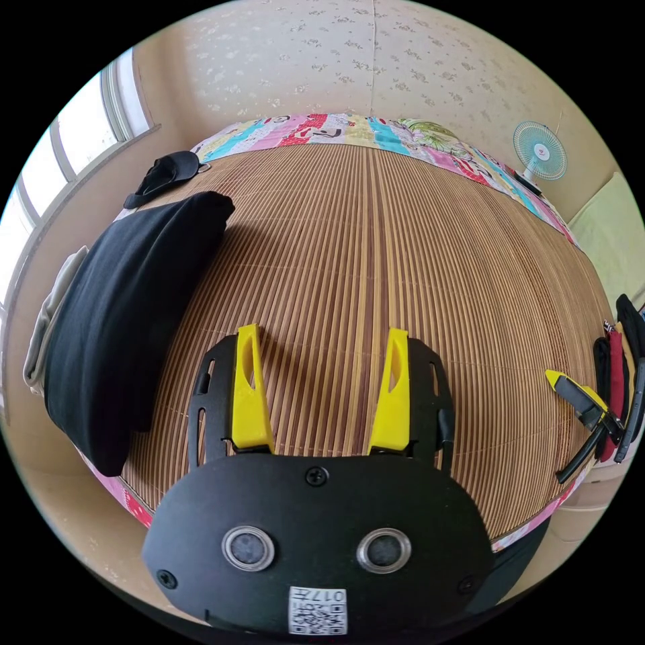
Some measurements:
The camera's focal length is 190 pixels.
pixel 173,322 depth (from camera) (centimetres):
18
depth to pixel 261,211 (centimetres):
25
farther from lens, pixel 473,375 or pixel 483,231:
pixel 483,231
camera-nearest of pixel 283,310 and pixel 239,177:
pixel 283,310
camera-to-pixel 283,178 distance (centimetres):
30
